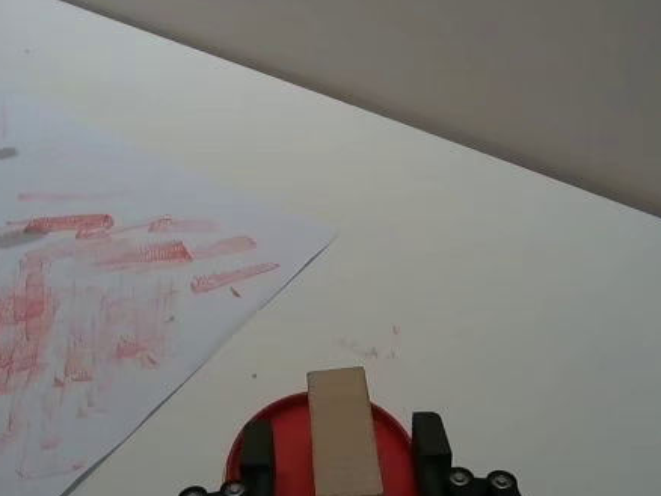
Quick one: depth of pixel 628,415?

Roughly 23.1 centimeters.

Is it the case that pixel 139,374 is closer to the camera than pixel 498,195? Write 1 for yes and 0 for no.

1

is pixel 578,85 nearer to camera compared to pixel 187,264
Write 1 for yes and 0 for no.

0

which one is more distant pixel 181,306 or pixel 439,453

Pixel 181,306.

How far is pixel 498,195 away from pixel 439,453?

Roughly 21.4 centimeters.

